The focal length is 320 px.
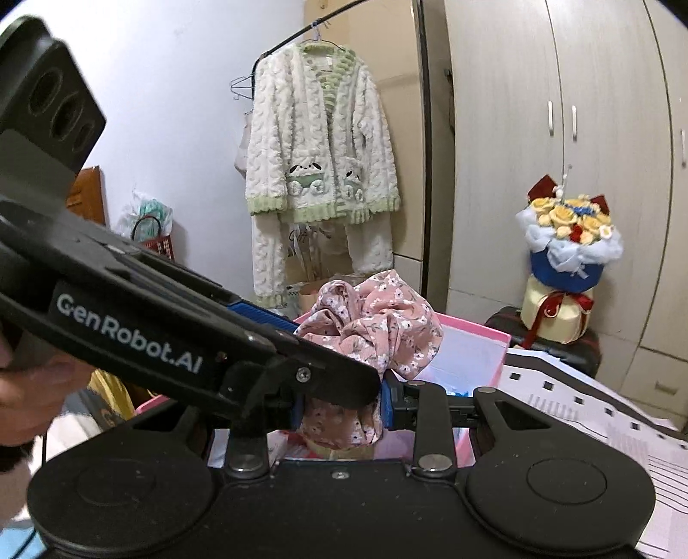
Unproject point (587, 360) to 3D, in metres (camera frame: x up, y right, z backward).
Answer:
(-0.153, 0.621, -0.616)

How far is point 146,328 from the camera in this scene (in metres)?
0.056

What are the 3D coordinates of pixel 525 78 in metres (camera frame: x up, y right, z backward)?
(0.632, 0.534, -0.641)

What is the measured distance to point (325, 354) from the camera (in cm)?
9.5

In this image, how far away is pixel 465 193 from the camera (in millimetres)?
918

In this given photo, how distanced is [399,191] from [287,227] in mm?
461

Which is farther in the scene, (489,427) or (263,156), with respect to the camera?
(263,156)

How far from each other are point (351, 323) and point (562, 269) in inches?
24.92

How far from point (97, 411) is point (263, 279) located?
69.8cm

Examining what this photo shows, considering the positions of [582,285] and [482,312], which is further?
[482,312]

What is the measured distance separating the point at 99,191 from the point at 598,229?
1676 millimetres

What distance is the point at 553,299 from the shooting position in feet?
2.109

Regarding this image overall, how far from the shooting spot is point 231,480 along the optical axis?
5.2cm

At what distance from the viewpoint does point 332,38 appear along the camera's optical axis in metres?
1.121

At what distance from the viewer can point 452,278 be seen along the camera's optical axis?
3.449 ft

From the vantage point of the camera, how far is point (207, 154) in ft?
4.280

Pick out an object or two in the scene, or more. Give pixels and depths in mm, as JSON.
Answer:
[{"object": "pink box", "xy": [486, 340], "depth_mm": 299}, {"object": "white knitted cardigan", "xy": [318, 172], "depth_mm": 970}]

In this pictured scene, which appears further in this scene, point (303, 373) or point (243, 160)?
point (243, 160)
